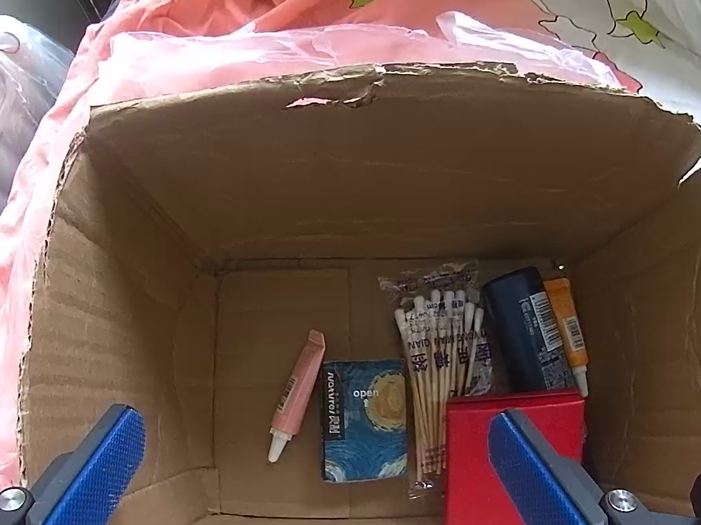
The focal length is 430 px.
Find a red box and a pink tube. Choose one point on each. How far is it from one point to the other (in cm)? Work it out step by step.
Red box: at (476, 507), depth ≈ 17.3 cm
Pink tube: at (299, 389), depth ≈ 21.9 cm
Difference in the image plane ≈ 9.9 cm
Depth difference = 21.9 - 17.3 = 4.6 cm
Total distance = √(difference in the image plane² + depth difference²) = √(9.9² + 4.6²) = 10.9 cm
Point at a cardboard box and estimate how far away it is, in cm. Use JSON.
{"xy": [222, 223], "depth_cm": 19.4}
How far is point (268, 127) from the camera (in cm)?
13.0
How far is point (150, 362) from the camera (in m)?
0.169
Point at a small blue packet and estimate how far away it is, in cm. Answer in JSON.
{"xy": [365, 395], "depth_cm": 21.0}
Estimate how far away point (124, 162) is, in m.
0.133
